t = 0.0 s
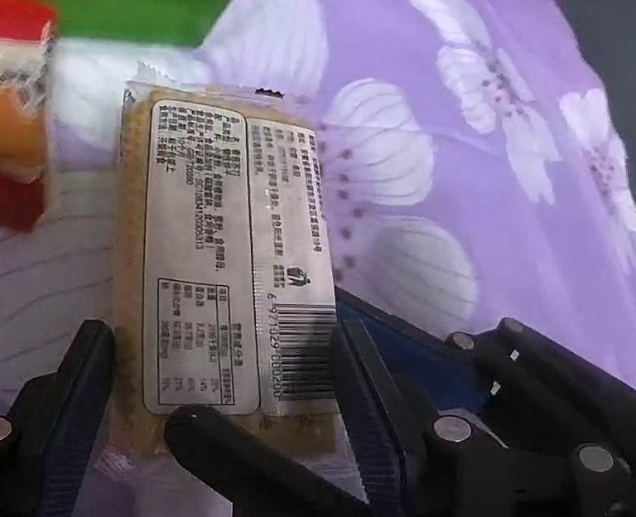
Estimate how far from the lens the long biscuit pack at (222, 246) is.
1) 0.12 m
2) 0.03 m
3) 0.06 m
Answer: 1
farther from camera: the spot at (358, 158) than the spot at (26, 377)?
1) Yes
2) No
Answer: 1
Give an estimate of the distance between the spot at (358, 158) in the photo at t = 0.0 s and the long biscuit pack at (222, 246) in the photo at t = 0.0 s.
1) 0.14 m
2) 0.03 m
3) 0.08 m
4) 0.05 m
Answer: 1
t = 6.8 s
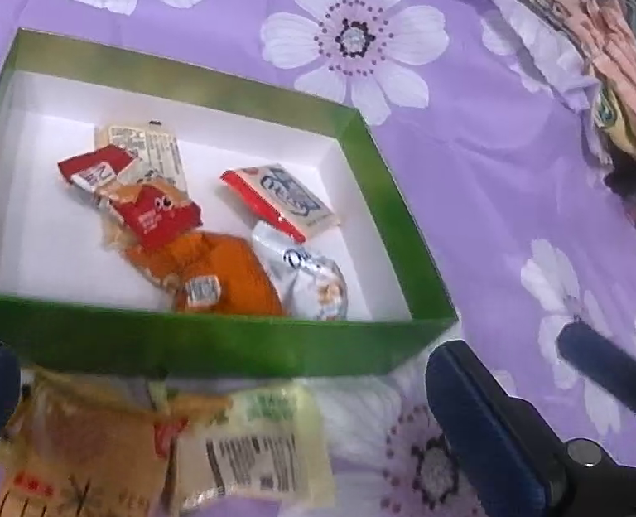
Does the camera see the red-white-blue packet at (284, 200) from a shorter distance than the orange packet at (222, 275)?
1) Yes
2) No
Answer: 2
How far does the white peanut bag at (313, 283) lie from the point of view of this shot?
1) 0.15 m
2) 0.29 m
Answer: 2
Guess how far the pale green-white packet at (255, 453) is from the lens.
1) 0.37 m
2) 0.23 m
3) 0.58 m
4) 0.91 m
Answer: 2
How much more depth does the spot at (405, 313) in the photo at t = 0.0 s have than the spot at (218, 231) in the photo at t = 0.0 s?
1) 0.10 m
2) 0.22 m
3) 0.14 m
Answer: 1
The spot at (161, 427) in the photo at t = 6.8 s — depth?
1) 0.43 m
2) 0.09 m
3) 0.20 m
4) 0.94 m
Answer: 3
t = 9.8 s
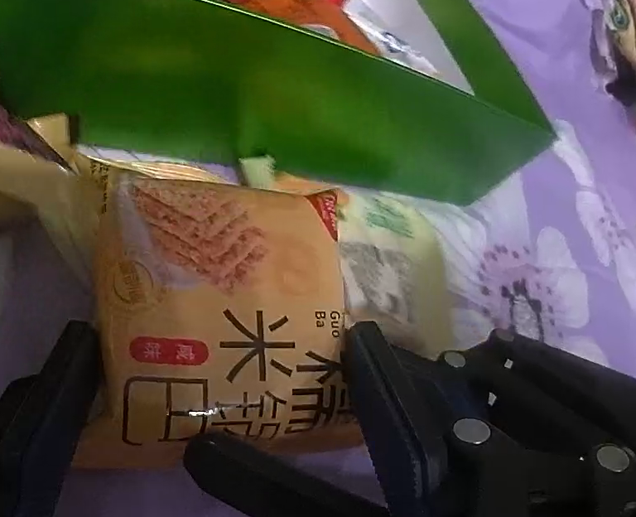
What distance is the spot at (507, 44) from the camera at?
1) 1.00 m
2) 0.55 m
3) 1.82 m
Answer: 2
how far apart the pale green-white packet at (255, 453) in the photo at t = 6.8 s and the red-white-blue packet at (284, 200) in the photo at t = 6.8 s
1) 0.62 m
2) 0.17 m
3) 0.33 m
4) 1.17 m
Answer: 2
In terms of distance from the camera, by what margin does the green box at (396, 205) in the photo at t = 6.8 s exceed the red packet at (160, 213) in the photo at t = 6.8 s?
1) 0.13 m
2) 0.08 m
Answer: 2
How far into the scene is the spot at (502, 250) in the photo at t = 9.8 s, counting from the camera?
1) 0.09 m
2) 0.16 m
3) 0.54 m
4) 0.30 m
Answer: 4
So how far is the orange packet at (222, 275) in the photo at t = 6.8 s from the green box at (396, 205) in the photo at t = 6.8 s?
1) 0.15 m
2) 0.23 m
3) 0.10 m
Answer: 1
